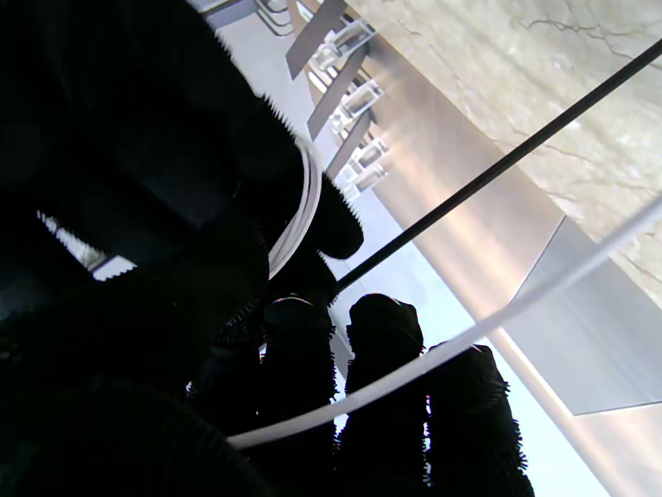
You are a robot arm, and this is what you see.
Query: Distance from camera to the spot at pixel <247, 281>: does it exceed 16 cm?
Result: No
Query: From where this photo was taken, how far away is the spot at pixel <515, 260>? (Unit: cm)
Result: 46.0 cm
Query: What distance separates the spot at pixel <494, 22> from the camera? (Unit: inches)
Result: 12.3 in
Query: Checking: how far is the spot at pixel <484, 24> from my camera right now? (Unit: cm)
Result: 32.5 cm
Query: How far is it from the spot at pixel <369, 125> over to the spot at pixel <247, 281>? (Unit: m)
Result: 0.495 m
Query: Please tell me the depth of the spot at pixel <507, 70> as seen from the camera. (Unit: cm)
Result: 33.9 cm
